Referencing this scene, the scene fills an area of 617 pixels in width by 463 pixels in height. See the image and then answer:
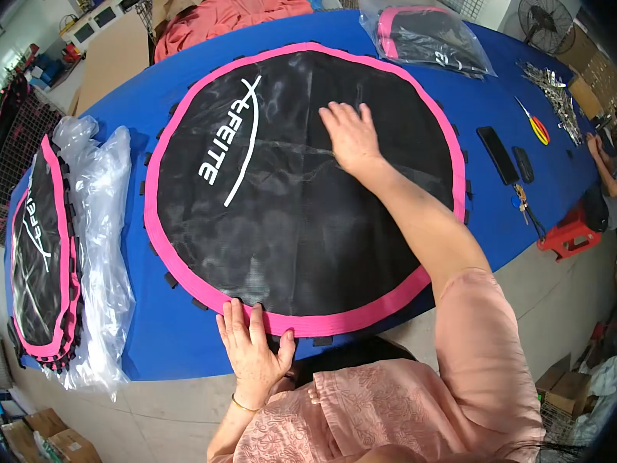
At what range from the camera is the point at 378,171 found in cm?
37.1

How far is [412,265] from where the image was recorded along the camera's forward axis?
40.4 cm

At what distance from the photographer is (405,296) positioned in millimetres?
381

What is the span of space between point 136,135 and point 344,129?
1.828 feet

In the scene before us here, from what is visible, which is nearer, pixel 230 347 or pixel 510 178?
pixel 230 347

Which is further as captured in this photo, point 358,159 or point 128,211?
point 128,211

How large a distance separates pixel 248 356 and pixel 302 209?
270 millimetres

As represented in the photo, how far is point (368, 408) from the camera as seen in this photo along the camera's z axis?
20.8cm

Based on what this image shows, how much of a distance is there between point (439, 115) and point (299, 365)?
641 mm

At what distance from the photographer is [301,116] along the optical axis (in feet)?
1.56

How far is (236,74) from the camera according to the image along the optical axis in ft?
1.73

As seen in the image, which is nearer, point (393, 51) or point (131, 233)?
point (131, 233)

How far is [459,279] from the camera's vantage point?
0.805 ft

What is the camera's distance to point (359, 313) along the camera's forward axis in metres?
0.38

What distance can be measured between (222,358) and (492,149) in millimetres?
795

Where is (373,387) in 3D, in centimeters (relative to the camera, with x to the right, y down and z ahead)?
(8.0, 18.6, 23.2)

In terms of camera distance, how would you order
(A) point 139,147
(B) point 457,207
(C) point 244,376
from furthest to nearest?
1. (A) point 139,147
2. (B) point 457,207
3. (C) point 244,376

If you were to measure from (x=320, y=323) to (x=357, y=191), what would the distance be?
244mm

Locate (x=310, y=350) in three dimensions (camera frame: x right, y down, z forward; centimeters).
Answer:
(0.5, 20.8, 38.0)

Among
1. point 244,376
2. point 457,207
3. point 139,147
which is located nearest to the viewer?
point 244,376

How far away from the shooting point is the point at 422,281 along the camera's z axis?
15.03 inches

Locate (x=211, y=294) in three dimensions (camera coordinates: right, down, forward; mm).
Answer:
(-174, 115, 394)

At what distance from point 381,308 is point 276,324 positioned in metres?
0.18
